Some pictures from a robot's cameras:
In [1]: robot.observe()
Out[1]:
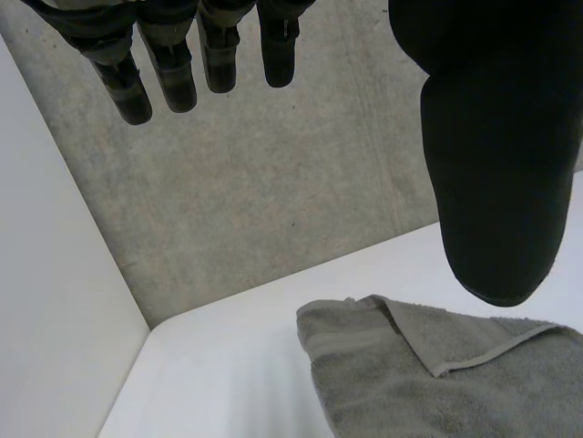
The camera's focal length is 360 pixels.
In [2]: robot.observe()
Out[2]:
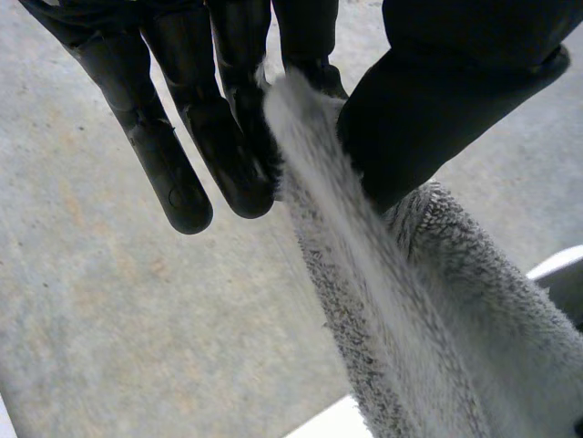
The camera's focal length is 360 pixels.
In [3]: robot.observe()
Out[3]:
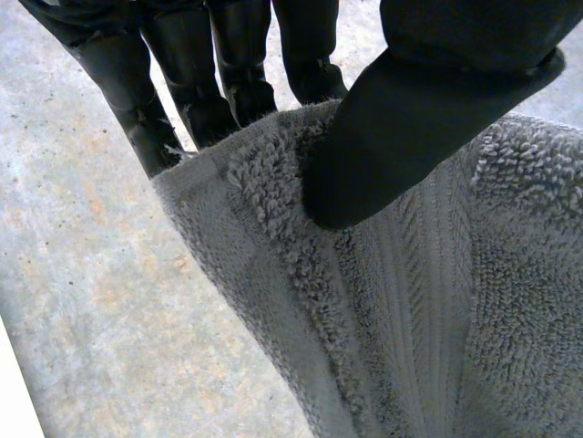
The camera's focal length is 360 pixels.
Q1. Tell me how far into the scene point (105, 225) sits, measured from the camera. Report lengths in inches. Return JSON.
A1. {"result_in": 27.8}

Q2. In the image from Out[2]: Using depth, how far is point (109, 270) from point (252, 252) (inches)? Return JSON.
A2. {"result_in": 11.0}

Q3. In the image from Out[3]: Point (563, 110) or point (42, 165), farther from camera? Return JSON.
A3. {"result": "point (563, 110)"}

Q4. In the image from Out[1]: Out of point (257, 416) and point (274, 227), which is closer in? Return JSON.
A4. {"result": "point (257, 416)"}

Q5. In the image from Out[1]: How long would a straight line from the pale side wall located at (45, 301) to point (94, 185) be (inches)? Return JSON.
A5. {"result_in": 10.2}

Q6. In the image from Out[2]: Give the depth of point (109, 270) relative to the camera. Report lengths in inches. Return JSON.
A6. {"result_in": 27.2}

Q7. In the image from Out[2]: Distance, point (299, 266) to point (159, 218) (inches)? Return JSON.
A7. {"result_in": 12.1}

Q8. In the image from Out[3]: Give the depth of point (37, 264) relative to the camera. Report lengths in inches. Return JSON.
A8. {"result_in": 26.4}

